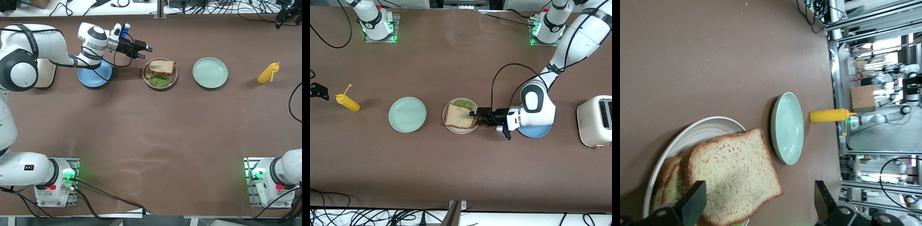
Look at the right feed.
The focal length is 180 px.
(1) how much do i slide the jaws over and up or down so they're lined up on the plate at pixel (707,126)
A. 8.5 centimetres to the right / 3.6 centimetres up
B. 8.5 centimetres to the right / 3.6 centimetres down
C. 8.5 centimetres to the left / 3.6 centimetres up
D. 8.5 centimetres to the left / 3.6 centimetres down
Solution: C. 8.5 centimetres to the left / 3.6 centimetres up
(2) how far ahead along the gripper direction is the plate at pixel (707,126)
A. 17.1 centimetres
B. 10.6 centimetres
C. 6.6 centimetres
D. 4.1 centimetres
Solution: B. 10.6 centimetres
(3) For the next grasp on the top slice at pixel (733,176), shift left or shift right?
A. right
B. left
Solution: B. left
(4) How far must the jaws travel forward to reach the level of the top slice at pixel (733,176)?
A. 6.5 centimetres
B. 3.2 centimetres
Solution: A. 6.5 centimetres
